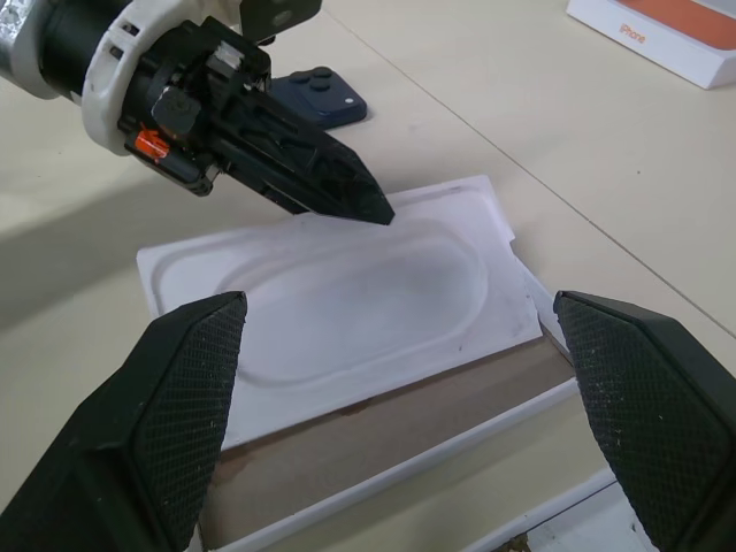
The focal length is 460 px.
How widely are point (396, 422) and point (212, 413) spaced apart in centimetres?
12.0

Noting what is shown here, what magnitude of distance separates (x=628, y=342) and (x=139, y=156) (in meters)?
0.16

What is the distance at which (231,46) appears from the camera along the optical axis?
0.16m

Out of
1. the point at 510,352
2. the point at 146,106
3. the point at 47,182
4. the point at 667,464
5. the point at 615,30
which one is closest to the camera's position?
the point at 667,464

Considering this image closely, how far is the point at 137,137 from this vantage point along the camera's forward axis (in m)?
0.16

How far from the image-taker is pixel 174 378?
6.6 cm

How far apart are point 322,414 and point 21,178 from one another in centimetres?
26.0

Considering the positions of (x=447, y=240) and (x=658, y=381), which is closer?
(x=658, y=381)

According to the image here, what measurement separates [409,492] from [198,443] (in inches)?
4.73

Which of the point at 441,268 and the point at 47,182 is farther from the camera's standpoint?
the point at 47,182

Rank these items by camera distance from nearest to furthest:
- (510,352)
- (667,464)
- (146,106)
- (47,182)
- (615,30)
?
(667,464), (146,106), (510,352), (47,182), (615,30)

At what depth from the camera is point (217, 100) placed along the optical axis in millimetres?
163

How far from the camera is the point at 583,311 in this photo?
9.1 centimetres

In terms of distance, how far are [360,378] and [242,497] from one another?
0.207 ft

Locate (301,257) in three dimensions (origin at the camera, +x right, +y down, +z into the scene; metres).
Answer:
(-0.026, -0.008, 0.192)

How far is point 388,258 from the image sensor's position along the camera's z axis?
0.666ft

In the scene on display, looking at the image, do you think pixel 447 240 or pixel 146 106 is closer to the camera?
pixel 146 106

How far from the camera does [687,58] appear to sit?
1.310 feet

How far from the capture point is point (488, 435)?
0.18m

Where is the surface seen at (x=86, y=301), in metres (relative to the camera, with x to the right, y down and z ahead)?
(-0.139, 0.014, 0.227)

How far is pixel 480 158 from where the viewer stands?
1.036 feet

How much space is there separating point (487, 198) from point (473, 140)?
0.407 feet

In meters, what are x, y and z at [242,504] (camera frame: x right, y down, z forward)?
(-0.044, 0.084, 0.166)
